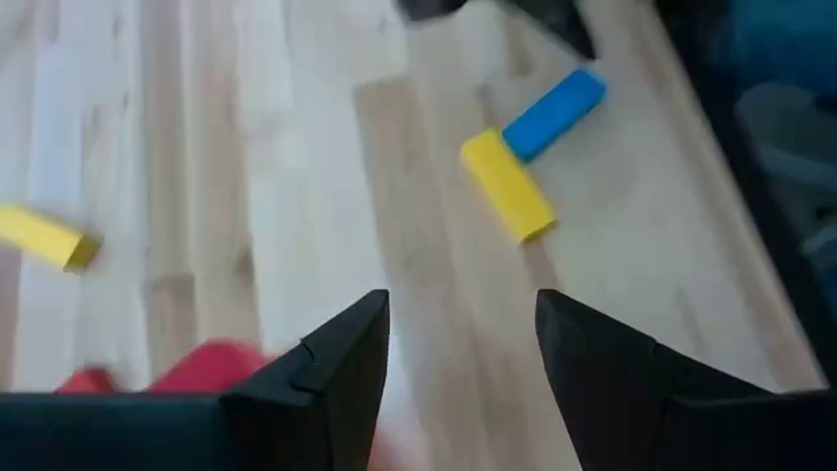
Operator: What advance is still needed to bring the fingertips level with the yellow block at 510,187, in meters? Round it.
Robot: 0.17 meters forward.
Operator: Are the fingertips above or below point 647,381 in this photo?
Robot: In the photo, the fingertips are above point 647,381.
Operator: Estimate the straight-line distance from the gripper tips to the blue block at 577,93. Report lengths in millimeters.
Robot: The fingertips are 226 millimeters from the blue block at 577,93.
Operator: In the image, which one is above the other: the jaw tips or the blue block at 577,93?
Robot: The blue block at 577,93 appears above the jaw tips in the image.
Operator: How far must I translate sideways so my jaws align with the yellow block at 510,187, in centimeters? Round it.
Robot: 4 centimeters to the right or so.
